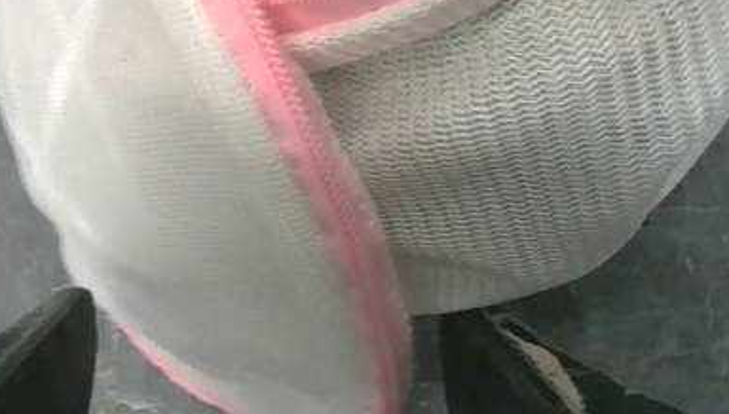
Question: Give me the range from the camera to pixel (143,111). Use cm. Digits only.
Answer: 10

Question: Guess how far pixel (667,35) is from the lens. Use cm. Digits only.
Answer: 10

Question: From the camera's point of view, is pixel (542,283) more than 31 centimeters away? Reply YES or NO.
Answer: NO.

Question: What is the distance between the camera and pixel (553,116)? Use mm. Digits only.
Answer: 102

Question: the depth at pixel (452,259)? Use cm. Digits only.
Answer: 12

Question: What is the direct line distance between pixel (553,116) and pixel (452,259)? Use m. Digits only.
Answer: 0.03

